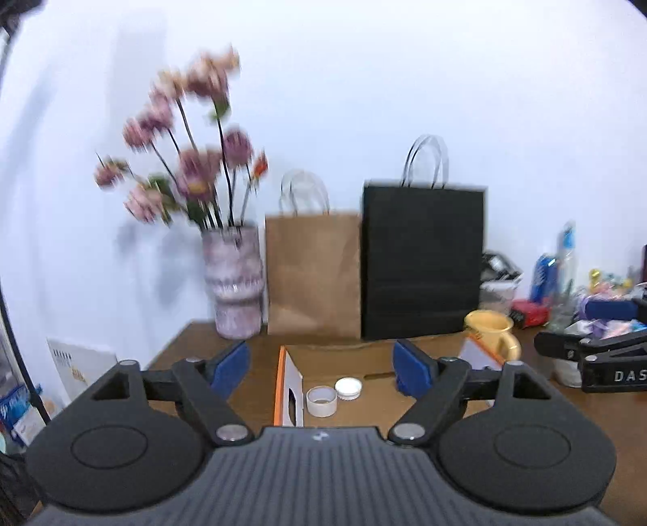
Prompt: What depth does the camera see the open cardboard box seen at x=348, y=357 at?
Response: About 47.9 cm from the camera.

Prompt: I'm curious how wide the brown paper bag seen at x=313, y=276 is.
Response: Something like 20.2 cm.

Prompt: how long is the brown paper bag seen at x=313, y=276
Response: around 34.8 cm

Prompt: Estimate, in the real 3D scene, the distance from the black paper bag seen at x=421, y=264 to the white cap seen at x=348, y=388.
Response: It comes to 28.7 cm.

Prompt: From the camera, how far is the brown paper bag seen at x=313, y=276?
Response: Estimated at 63.7 cm.

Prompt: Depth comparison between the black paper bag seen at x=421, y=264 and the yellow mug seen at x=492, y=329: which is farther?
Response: The more distant is the black paper bag.

